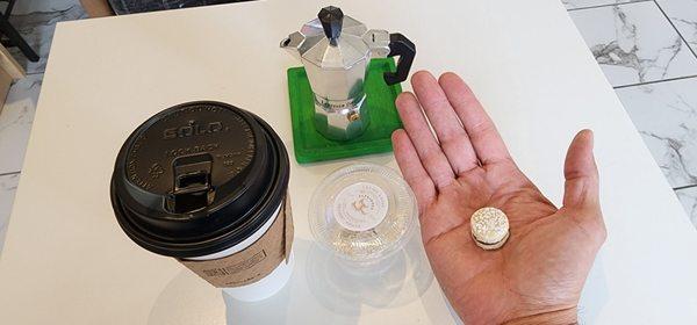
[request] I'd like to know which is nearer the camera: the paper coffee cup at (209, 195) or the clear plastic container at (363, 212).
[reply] The paper coffee cup.
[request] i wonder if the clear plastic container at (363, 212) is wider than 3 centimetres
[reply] Yes.
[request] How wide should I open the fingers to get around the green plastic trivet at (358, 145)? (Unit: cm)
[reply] 8.9 centimetres.
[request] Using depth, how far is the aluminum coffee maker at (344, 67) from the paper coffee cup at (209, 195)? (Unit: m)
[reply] 0.154 metres.
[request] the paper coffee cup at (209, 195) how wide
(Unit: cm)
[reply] 10.1 centimetres.
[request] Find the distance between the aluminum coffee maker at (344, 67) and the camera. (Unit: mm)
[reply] 489 millimetres.
